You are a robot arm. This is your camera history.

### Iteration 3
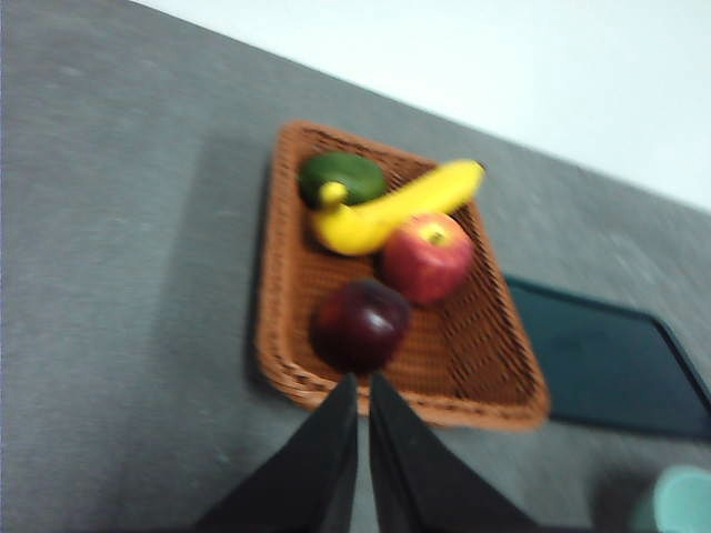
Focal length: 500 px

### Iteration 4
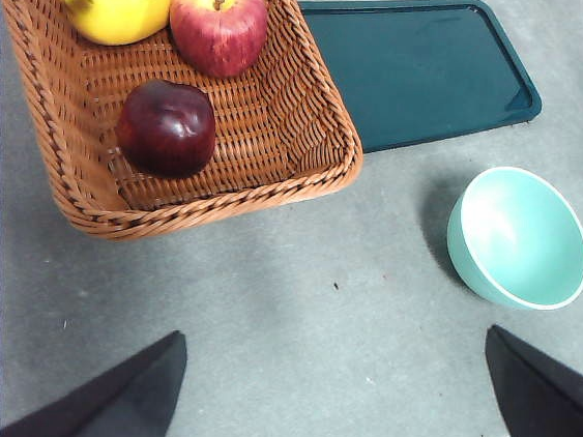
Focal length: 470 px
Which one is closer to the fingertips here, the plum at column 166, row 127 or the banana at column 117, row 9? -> It's the plum.

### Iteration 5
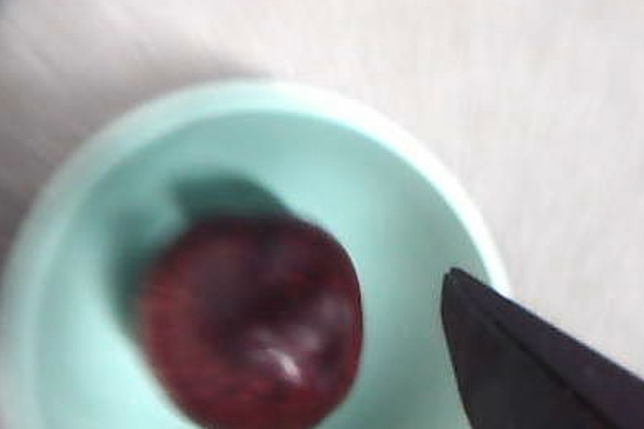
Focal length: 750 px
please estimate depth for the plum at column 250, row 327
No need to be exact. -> It's roughly 18 centimetres from the lens.

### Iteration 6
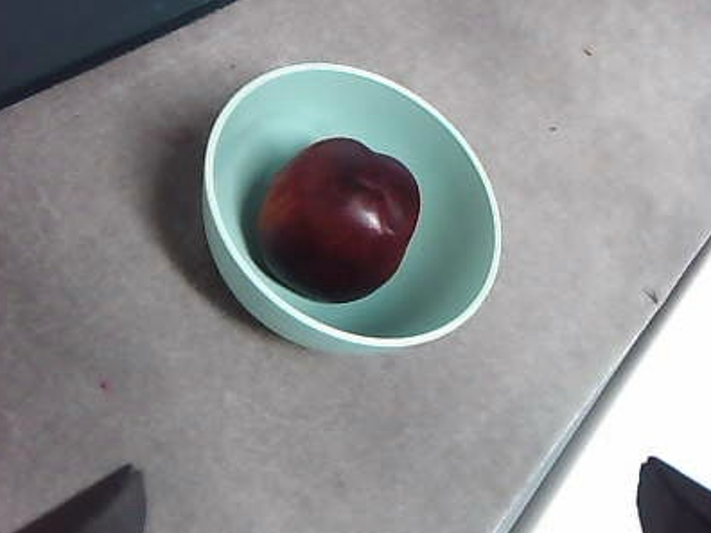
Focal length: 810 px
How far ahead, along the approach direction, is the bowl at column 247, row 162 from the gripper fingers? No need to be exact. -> Looks like 23 centimetres.
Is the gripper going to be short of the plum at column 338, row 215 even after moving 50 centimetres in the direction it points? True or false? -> False
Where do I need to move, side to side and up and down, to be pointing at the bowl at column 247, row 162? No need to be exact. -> Move 6 centimetres to the left and 0 centimetres up to align with the bowl at column 247, row 162.
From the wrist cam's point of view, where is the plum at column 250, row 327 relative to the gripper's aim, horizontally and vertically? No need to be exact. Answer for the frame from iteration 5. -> Jog 1 centimetre to the right and 4 centimetres down.
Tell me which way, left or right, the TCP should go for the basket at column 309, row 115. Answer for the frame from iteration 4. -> Left for the basket at column 309, row 115.
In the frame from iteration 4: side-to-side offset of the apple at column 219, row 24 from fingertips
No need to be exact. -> Close to 8 centimetres to the left.
